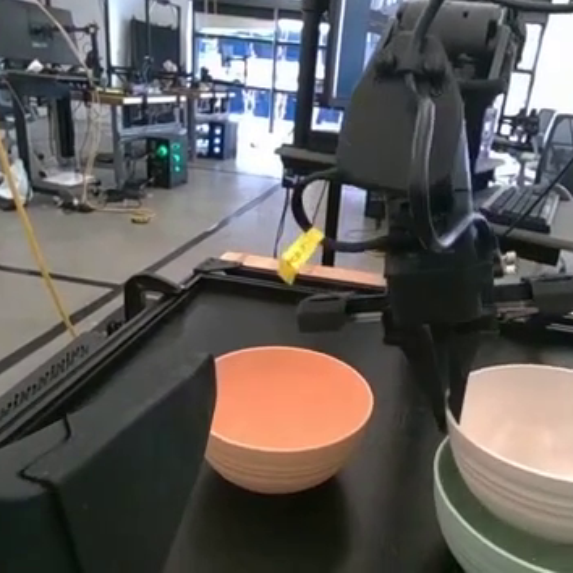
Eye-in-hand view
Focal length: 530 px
### What is the distance between the camera and the pink bowl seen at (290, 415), in centimeters?
47.2 cm

### Which direction, left or right, aligns the end effector with the pink bowl?
left

### The pink bowl: does the gripper go up or down in its camera picture to point straight at it?
down

